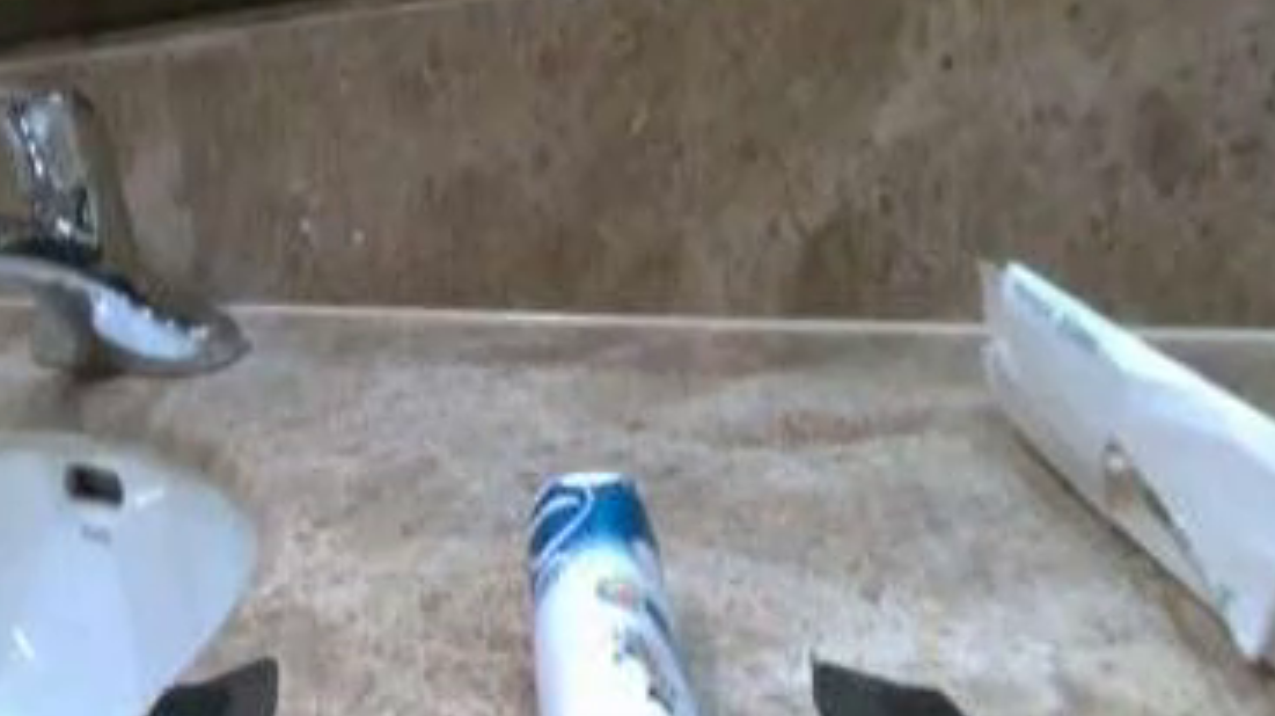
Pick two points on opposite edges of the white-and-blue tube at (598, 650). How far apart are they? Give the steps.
Physical size ≈ 3.4 cm
Edge pixels: (533, 660), (677, 640)
Size in the image = √((677 − 533)² + (660 − 640)²) = 145 px
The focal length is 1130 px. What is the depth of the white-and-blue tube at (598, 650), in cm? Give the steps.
Depth = focal length × physical size ÷ size in the image = 1130 × 3.4 ÷ 145 = 26.5 cm
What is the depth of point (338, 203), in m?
0.616
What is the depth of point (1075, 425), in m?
0.331
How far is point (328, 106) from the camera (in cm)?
60.4
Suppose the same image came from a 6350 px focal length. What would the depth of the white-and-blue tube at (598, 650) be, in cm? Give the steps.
Depth = focal length × physical size ÷ size in the image = 6350 × 3.4 ÷ 145 = 148.9 cm
